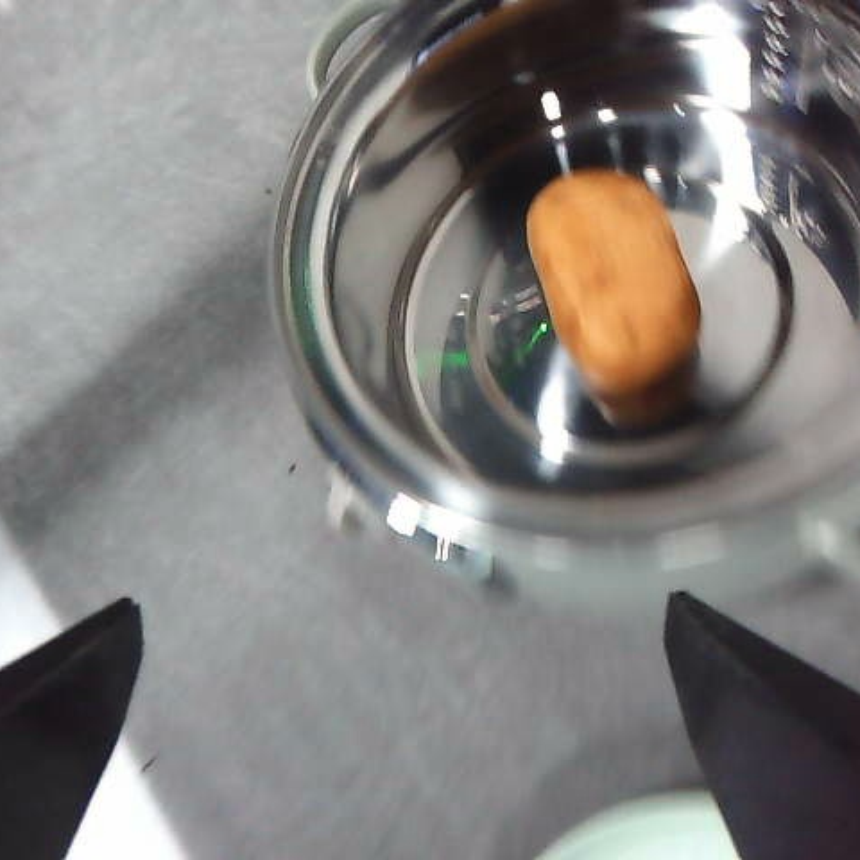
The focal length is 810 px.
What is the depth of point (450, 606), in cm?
37.4
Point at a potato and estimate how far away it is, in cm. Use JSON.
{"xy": [613, 287], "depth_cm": 29.1}
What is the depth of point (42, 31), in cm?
61.9
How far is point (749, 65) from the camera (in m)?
0.302
